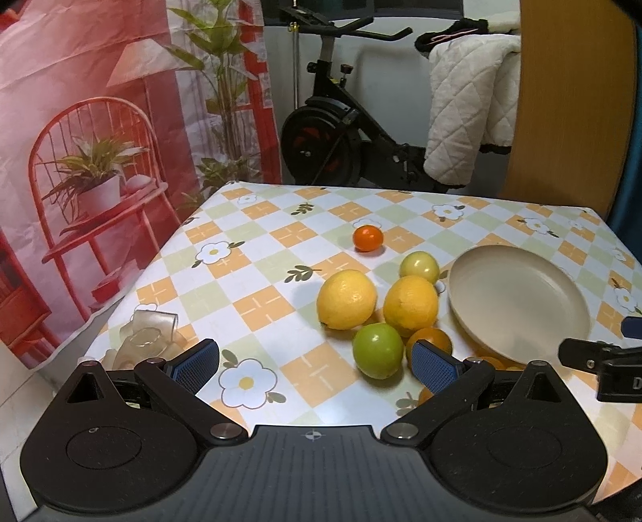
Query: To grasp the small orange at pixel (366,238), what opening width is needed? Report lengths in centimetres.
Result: I'd say 4.1 centimetres.
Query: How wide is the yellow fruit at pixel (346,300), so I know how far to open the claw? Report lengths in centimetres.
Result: 5.8 centimetres, roughly.
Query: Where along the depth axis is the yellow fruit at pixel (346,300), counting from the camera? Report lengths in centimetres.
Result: Somewhere near 27.7 centimetres.
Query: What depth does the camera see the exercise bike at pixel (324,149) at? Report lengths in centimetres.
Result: That's 127.5 centimetres.
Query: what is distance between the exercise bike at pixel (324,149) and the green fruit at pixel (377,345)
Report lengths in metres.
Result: Looks like 1.201 metres.
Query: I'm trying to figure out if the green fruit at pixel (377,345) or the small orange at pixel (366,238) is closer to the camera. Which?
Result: The green fruit.
